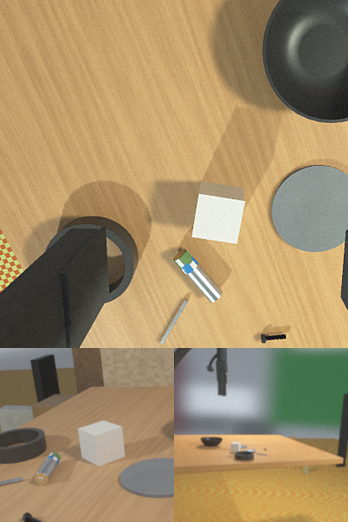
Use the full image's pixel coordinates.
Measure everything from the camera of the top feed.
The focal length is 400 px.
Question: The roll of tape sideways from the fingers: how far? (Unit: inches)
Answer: From here, 4.4 inches left.

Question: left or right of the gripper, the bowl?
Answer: Right for the bowl.

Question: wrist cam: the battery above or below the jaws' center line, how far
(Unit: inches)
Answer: A correction of 5.7 inches down.

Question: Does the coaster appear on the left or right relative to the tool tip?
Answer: For the coaster, it's right.

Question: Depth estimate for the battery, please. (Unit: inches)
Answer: Estimated at 17.2 inches.

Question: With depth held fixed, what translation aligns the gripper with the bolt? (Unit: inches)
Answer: Translate 2.1 inches right and 9.2 inches down.

